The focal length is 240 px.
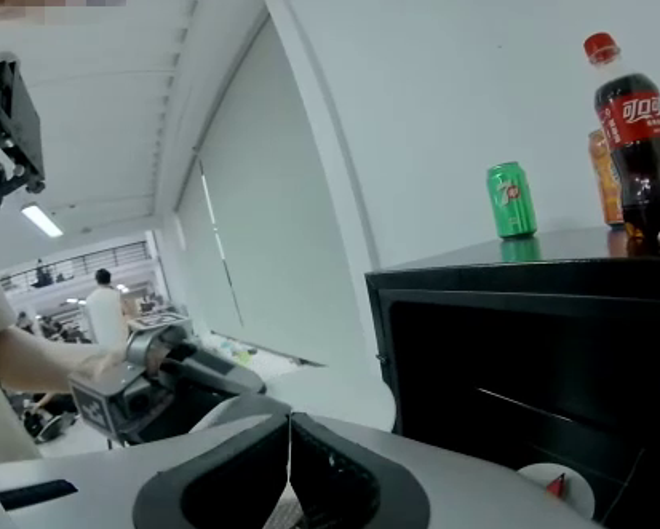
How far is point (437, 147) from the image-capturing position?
1.804 feet

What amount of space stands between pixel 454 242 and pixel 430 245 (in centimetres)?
6.4

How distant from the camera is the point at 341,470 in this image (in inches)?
2.52

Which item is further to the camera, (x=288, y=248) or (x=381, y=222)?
(x=288, y=248)

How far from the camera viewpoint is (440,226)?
582 mm

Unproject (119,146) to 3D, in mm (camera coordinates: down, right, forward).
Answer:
(-1348, -2140, 1880)

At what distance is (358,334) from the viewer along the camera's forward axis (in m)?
1.142

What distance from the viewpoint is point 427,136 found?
560mm

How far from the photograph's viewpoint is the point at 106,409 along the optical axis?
0.125 metres

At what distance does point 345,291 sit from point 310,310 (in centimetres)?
32.1

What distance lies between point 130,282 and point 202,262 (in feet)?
8.755

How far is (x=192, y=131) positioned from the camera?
194.5 centimetres

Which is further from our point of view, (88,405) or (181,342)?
(181,342)

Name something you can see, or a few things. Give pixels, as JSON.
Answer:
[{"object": "green drink can", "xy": [512, 200]}, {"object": "round white plate", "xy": [331, 400]}, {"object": "red-capped cola bottle", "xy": [638, 149]}, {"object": "open black fridge", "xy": [488, 357]}]

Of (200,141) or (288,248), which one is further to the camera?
(200,141)

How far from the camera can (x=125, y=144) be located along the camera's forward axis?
1.911m

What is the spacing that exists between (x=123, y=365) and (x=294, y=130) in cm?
126.0

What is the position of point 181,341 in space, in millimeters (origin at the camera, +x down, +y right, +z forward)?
(81, -159, 220)
